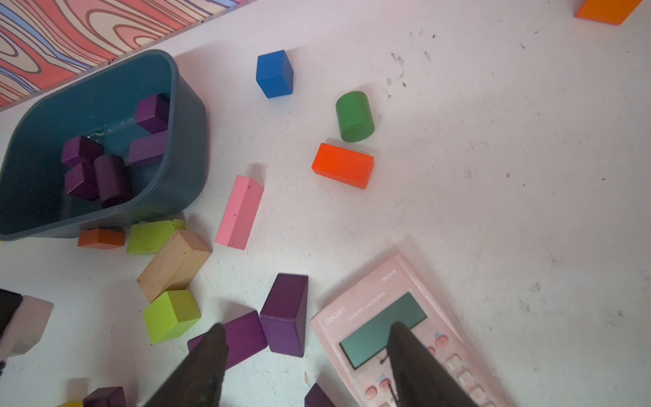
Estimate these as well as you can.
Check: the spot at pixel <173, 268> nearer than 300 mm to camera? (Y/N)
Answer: Y
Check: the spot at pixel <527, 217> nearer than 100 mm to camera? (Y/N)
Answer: N
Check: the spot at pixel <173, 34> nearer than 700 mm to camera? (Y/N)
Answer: Y
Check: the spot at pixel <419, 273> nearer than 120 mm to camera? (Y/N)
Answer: N
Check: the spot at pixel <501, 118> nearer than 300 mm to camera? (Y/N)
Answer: Y
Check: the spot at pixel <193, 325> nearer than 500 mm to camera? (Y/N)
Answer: Y
